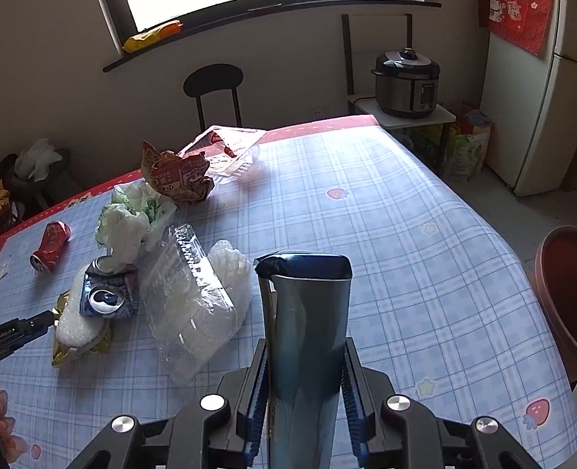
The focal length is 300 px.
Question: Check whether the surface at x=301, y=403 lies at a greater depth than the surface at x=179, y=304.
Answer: no

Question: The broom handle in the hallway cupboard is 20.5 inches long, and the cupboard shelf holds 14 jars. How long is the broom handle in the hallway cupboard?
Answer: The broom handle in the hallway cupboard is 20.5 inches long.

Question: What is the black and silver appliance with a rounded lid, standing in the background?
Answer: It looks like an electric pressure cooker or rice cooker.

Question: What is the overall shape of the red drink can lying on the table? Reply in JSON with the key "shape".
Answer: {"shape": "cylinder"}

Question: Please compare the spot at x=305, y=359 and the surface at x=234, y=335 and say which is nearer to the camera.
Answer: the spot at x=305, y=359

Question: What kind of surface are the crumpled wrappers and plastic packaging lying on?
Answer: They are lying on a table covered with a light blue checked tablecloth.

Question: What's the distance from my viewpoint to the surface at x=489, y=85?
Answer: ~121.5 cm

